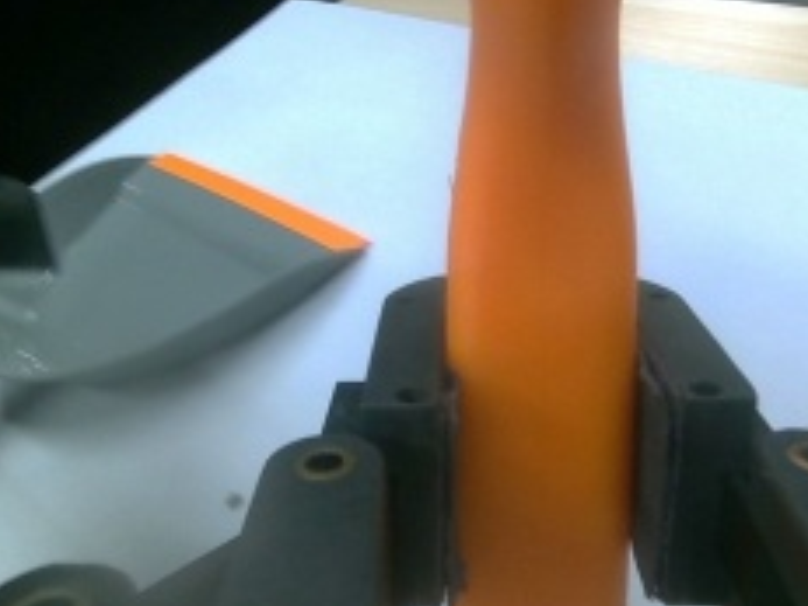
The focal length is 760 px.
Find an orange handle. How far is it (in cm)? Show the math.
Location: (543, 278)
Opposite edges: (449, 294), (634, 294)
Size in the image = 634 − 449 = 185 px
Real size ≈ 2.0 cm
Depth = focal length × real size ÷ size in the image = 760 × 2.0 ÷ 185 = 8.2 cm
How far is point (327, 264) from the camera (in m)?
0.329
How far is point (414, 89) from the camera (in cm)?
42.8
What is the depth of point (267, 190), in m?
0.398
